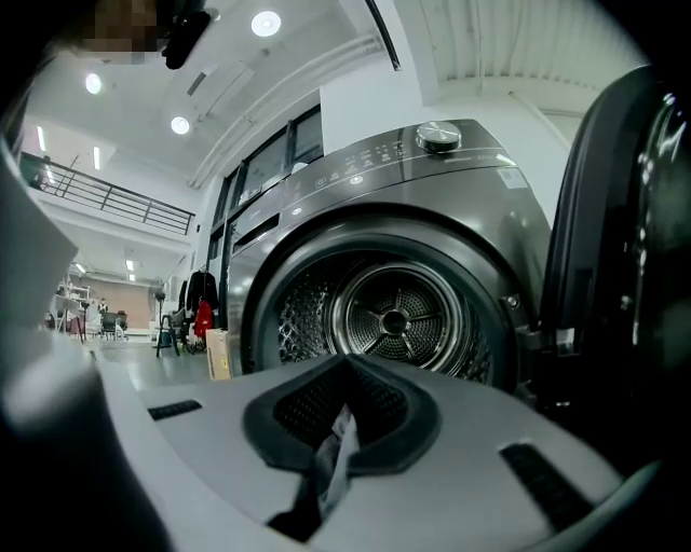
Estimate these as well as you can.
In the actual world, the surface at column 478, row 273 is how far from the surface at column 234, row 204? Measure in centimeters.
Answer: Around 416 centimeters, point to point.
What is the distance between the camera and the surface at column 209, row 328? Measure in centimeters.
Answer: Estimated at 215 centimeters.
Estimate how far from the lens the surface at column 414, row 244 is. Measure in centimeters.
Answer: I'd estimate 19 centimeters.
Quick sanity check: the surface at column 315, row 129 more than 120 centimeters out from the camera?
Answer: yep
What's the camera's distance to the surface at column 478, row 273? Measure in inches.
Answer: About 6 inches from the camera.
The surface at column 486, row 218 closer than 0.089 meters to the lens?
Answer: nope
